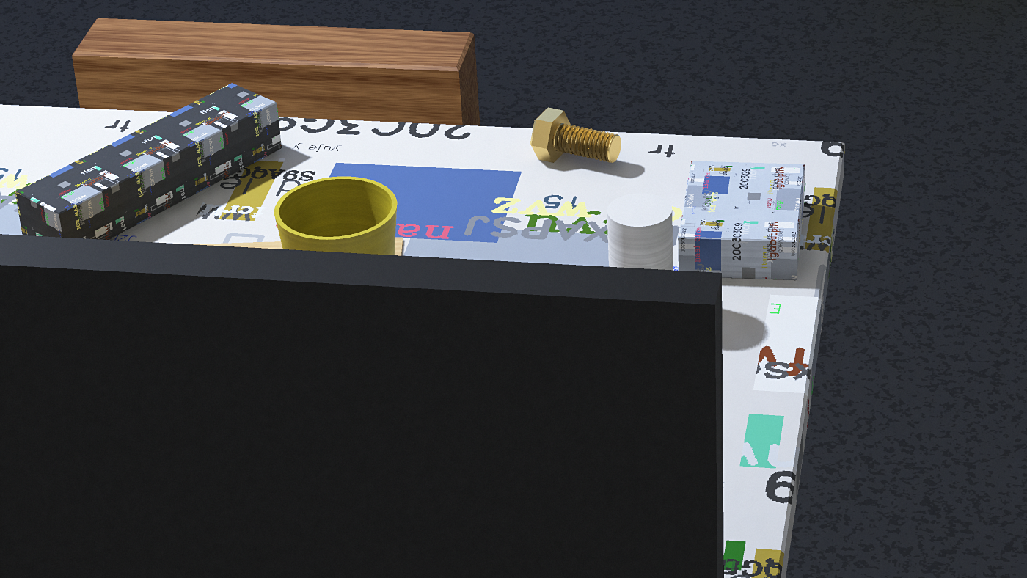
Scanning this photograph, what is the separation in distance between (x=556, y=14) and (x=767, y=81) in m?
0.370

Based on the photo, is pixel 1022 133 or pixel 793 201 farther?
pixel 1022 133

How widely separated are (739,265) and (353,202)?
246mm

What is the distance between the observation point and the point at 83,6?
12.925 ft

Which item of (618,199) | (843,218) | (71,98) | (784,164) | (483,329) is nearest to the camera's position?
(483,329)

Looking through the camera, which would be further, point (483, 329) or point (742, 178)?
point (742, 178)

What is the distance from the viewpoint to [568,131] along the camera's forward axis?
1.778 m

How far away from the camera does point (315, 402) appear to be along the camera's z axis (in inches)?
36.53

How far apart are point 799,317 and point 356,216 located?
0.910 feet

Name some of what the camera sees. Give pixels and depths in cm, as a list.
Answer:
- box (152, 167): 173.5 cm

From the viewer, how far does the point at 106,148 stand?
5.764 ft

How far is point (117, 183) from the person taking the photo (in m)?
1.718

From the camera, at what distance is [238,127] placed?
1782 millimetres

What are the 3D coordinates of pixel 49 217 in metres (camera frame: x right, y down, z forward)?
(-0.298, -0.046, 1.698)

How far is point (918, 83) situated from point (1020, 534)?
100.1 centimetres

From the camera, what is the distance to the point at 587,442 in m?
0.916

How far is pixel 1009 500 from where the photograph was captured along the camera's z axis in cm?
282.0

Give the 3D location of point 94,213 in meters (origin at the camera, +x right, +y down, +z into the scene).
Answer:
(-0.272, -0.049, 1.711)
